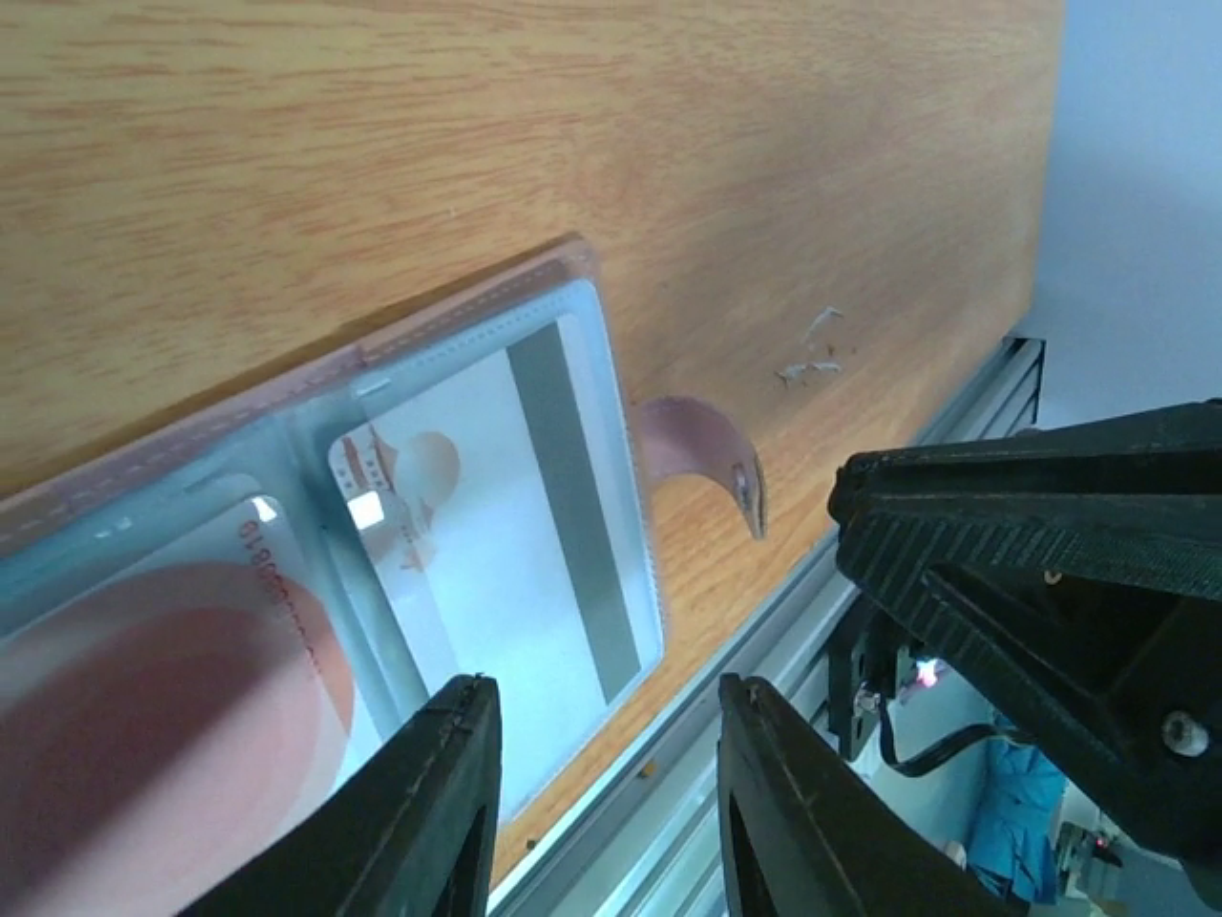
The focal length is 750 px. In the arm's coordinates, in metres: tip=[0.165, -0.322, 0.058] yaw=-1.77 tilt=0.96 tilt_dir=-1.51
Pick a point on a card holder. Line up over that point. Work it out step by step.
Card holder: pixel (239, 597)
Going straight down, the gripper lands at: (407, 628)
Offset right in the image ≈ -0.025 m
Offset up in the image ≈ 0.014 m
Image right, in the arm's axes = (cos(yaw), sin(yaw)) = (cos(-1.77), sin(-1.77)) = (-0.198, -0.980)
Image up, in the arm's axes = (-sin(yaw), cos(yaw)) = (0.980, -0.198)
Move = offset right × image right + offset up × image up = -0.025 × (-0.198, -0.980) + 0.014 × (0.980, -0.198) = (0.019, 0.022) m
New position = tip + move = (0.165, -0.322) + (0.019, 0.022) = (0.184, -0.300) m
Distance to move = √(0.019² + 0.022²) = 0.029 m
Lined up before the move (within 0.02 m)? 0.029 ≥ 0.02, so no
